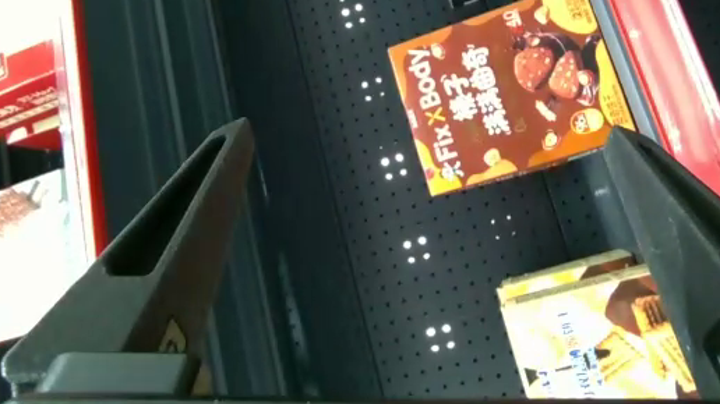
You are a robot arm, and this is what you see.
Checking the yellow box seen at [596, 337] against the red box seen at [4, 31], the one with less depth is the yellow box.
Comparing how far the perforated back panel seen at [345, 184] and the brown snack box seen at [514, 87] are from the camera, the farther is the perforated back panel.
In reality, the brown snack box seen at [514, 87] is 0.170 meters wide.
